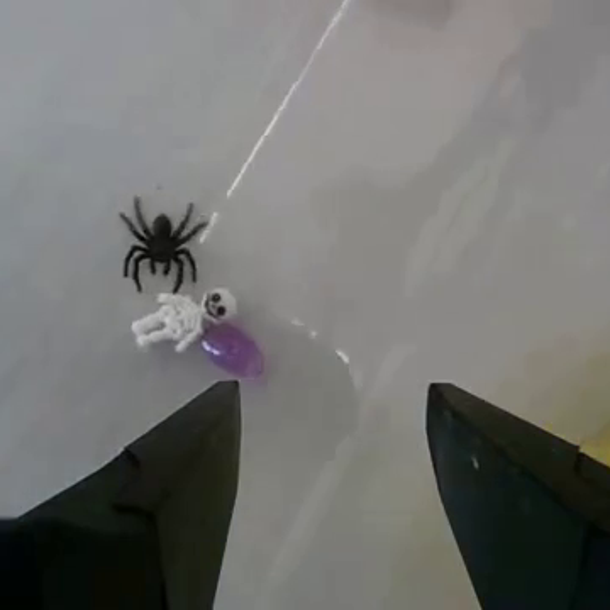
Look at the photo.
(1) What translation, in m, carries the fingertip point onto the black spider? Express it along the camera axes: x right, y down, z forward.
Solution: (-0.052, -0.042, 0.077)
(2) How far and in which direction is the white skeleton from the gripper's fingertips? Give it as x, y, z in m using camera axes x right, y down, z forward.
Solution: (-0.046, -0.015, 0.070)
